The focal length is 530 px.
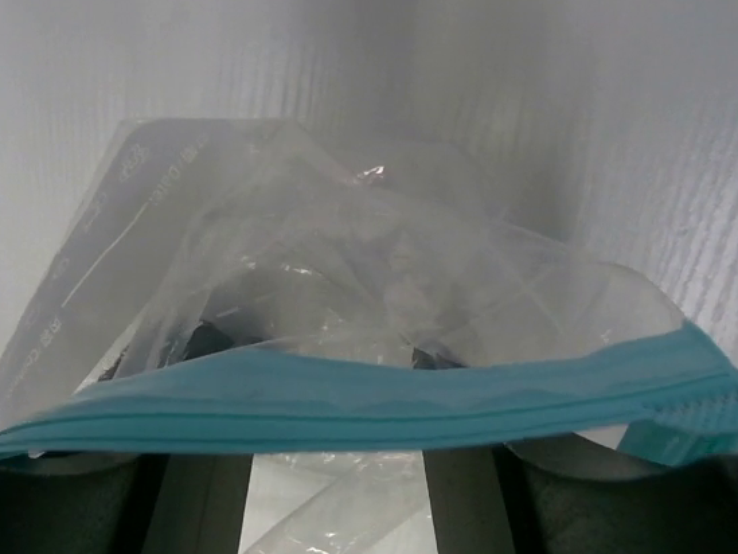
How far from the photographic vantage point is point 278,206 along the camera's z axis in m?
0.177

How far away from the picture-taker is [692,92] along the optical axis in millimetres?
129

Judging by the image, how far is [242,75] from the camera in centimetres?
17.0

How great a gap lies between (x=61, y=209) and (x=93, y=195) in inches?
0.84

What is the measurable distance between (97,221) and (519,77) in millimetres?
167

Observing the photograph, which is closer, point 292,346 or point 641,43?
point 641,43

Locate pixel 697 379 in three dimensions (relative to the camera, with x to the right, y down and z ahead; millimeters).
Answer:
(85, 27, 138)

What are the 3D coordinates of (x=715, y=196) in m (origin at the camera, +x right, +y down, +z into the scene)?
(0.086, -0.020, 0.133)

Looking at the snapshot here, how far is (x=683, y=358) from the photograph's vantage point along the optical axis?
140 mm

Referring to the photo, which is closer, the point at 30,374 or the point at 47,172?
the point at 47,172

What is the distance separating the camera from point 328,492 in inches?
7.95

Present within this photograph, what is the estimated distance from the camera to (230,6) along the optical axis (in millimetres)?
165

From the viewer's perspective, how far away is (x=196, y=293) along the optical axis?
0.195 m

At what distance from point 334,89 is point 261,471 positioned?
0.148 m

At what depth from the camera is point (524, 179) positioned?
0.147 metres

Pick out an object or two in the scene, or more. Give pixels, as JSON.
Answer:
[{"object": "strip", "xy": [364, 398]}]

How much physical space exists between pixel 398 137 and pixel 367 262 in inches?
1.56

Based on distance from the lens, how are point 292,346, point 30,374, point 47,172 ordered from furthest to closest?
point 30,374 → point 47,172 → point 292,346
